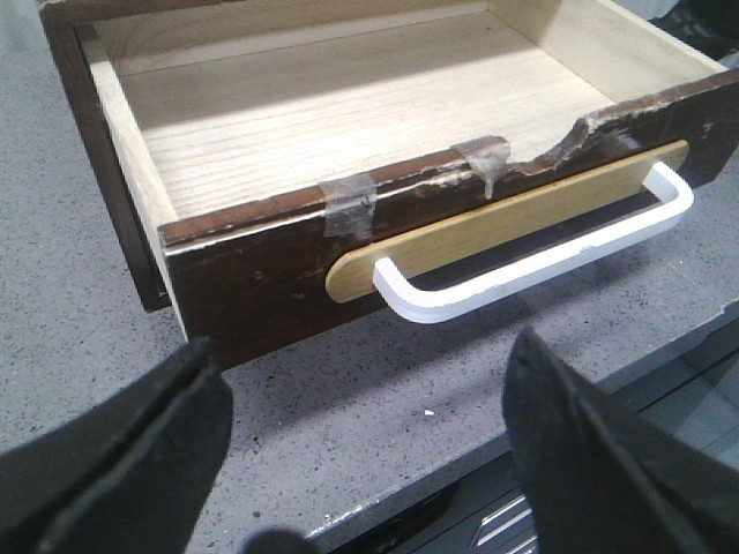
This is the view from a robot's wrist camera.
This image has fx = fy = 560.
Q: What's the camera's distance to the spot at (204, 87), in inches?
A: approx. 14.6 inches
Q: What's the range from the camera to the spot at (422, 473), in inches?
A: approx. 12.8 inches
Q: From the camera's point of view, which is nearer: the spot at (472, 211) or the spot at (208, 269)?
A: the spot at (208, 269)
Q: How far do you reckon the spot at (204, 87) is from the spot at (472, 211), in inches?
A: approx. 8.6 inches
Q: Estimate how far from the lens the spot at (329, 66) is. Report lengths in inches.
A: approx. 15.7 inches
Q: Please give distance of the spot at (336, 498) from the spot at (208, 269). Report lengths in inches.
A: approx. 7.1 inches
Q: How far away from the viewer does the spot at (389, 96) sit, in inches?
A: approx. 14.9 inches
